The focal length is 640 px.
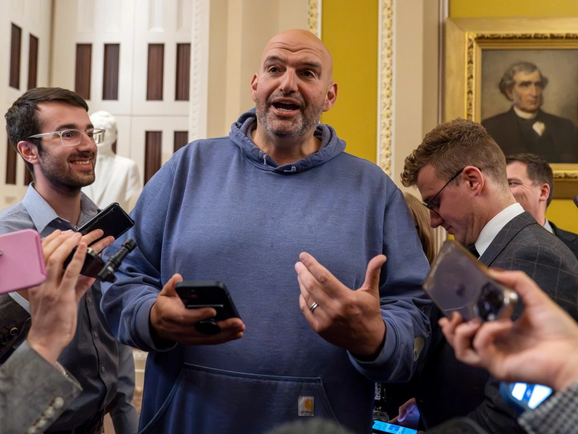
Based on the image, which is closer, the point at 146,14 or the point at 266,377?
the point at 266,377

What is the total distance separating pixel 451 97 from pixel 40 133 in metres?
3.71

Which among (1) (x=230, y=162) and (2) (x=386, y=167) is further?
(2) (x=386, y=167)

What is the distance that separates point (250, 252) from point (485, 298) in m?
0.86

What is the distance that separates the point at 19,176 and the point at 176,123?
145 centimetres

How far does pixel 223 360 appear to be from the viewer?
5.88 ft

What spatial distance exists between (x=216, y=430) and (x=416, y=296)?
26.4 inches

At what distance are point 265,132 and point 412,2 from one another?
3823 millimetres

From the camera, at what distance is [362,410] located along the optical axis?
184cm

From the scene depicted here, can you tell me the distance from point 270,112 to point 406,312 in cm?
74

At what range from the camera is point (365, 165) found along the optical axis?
2.05 m

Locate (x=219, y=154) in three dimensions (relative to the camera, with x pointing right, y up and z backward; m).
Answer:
(-0.22, 0.20, -2.04)

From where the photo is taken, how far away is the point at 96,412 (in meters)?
2.28

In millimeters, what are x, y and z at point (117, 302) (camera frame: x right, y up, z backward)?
(-480, -239, -1801)

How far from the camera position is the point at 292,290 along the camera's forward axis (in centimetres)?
181

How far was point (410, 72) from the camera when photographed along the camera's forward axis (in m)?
5.33

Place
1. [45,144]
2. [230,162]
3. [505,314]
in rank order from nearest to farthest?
[505,314], [230,162], [45,144]

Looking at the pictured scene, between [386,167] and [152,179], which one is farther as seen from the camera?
[386,167]

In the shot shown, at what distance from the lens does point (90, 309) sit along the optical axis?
2.33 metres

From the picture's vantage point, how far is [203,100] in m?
5.33

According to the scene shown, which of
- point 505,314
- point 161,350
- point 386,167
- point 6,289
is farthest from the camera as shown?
point 386,167

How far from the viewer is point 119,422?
2.62 metres

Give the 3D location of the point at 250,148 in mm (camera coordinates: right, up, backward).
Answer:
(-119, 212, -2001)
